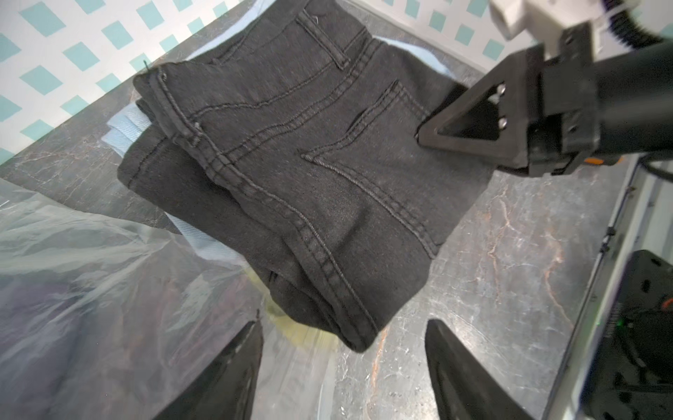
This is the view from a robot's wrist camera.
The along-axis distance from the fingertips to the dark denim trousers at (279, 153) works out to 115 mm.
The horizontal offset in the image from the tool tip to the dark denim trousers is 46 mm to the left.
Aiming the end effector at the dark denim trousers requires, in the camera image, a move up.
